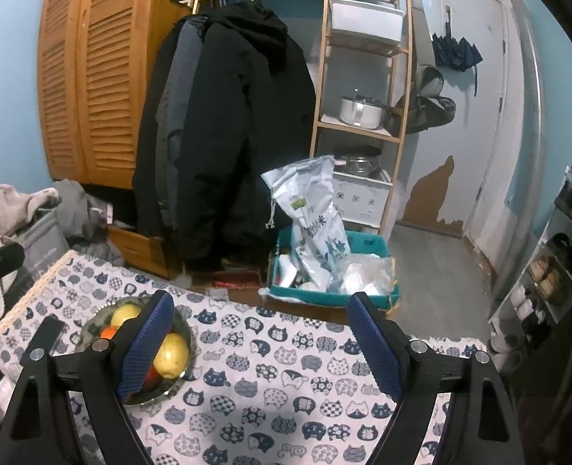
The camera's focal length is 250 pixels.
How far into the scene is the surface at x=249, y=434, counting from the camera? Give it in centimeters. 29.2 centimeters
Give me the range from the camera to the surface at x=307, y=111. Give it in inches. 31.2 inches
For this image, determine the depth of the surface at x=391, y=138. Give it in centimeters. 71.4 centimeters
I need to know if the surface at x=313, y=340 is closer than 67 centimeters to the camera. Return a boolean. True
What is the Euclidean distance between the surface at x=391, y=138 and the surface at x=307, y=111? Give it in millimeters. 302 millimeters
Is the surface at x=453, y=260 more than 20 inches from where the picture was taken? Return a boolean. True
